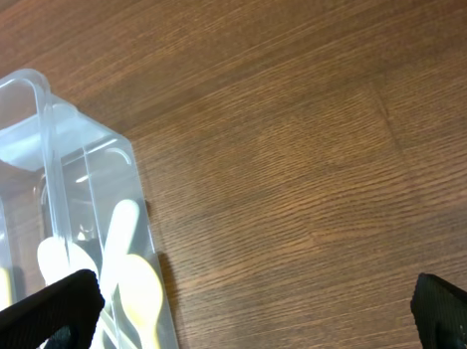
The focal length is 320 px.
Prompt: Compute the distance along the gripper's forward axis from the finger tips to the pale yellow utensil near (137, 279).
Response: To be level with the pale yellow utensil near (137, 279), the gripper must still advance 0.109 m.

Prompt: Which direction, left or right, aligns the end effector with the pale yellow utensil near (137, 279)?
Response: Horizontally, the pale yellow utensil near (137, 279) is offset from the gripper to the left.

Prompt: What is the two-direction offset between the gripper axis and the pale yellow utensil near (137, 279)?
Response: The in-plane displacement from the gripper axis to the pale yellow utensil near (137, 279) amounts to 0.087 m to the left and 0.101 m down.

